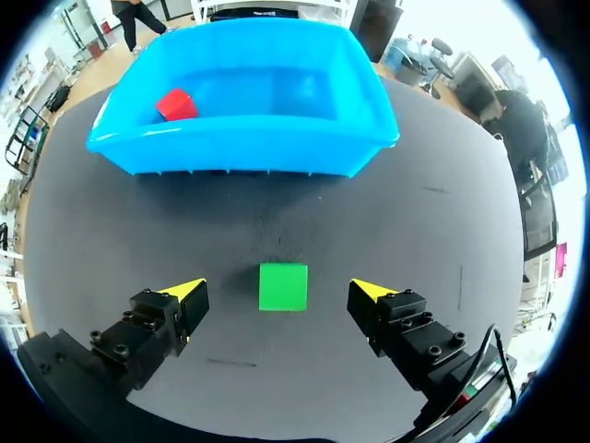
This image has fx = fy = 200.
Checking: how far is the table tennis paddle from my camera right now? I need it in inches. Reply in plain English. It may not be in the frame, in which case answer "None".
None
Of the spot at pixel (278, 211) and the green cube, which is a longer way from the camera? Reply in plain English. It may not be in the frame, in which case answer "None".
Probably the spot at pixel (278, 211).
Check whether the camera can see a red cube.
yes
